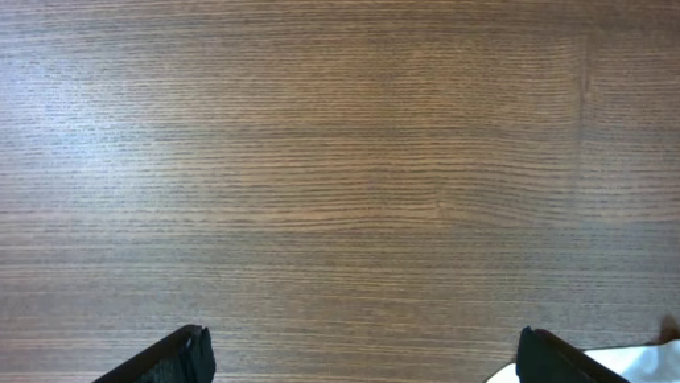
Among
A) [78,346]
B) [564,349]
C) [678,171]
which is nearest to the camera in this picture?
[564,349]

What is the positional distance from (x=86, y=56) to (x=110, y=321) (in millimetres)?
150

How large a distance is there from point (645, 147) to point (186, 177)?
25.3cm

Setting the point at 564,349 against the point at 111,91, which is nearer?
the point at 564,349

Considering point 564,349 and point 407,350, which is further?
point 407,350

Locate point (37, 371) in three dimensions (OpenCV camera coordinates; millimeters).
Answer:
(-176, 105, 258)

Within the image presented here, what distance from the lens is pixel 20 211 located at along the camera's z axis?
25.1cm

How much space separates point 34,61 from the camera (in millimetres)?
244

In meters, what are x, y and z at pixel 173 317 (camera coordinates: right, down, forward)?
(-0.094, 0.072, 0.249)

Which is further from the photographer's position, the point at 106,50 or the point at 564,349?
the point at 106,50

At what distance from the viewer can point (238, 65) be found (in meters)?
0.236

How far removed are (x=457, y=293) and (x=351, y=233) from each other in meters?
0.068

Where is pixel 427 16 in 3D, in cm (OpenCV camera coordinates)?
(4.7, -9.4, 22.7)

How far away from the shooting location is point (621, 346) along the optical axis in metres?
0.232

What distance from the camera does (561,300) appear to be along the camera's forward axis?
0.233 meters

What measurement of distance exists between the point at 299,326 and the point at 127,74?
0.555 feet

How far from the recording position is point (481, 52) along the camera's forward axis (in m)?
0.226

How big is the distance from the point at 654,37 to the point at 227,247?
25.9 centimetres

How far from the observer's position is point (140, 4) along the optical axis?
0.237 m

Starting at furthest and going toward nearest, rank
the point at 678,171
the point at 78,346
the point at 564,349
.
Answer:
the point at 78,346 → the point at 678,171 → the point at 564,349

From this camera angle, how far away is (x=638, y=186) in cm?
22.5

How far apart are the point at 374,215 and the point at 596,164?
12.5 centimetres

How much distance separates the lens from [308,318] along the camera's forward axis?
9.60 inches
